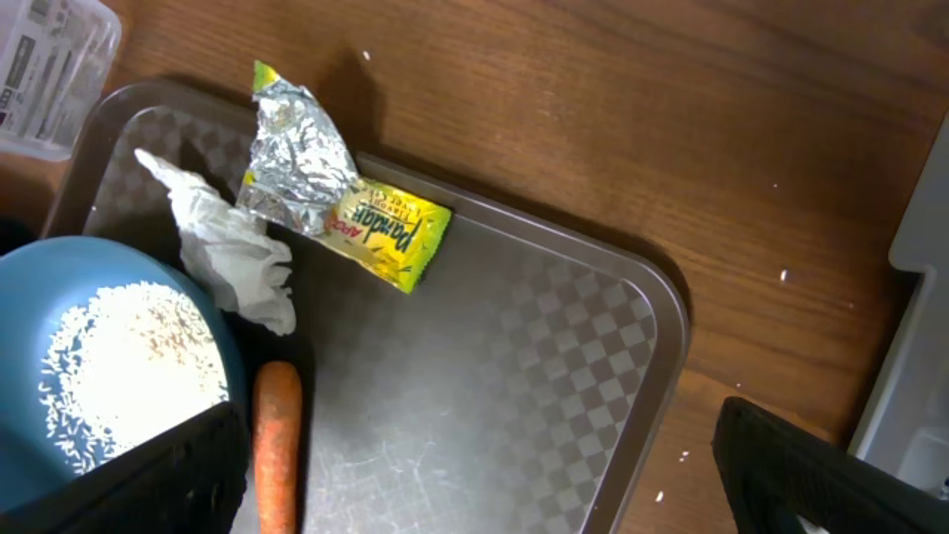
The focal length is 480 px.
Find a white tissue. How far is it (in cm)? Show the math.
Position in the image: (232, 257)
Opposite edges: (135, 152), (294, 320)
Span in pixels = √((294 - 135)² + (320 - 152)²) = 231 px
Actual span ≈ 14.6 cm
Distance = focal length × actual span / span in pixels = 480 × 14.6 / 231 = 30.3 cm
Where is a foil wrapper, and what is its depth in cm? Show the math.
Position in the image: (301, 175)
Opposite edges: (292, 229), (310, 94)
Span in pixels = √((310 - 292)² + (229 - 94)²) = 136 px
Actual span ≈ 8.0 cm
Distance = focal length × actual span / span in pixels = 480 × 8.0 / 136 = 28.2 cm
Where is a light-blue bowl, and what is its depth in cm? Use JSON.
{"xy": [54, 272], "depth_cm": 30.1}
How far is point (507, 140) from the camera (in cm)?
30.2
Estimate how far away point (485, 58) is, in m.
0.305
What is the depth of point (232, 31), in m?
0.324
